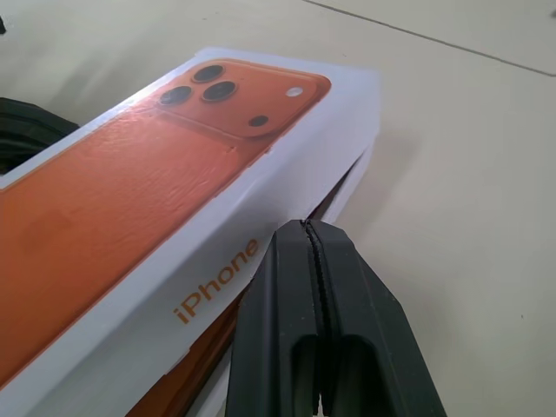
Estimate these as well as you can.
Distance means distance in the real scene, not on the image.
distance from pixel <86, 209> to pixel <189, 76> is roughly 0.074 m
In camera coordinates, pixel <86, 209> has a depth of 0.099 m.
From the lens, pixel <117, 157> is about 0.114 m away.
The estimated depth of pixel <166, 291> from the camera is 0.080 m.
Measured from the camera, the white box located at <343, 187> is 0.134 m away.
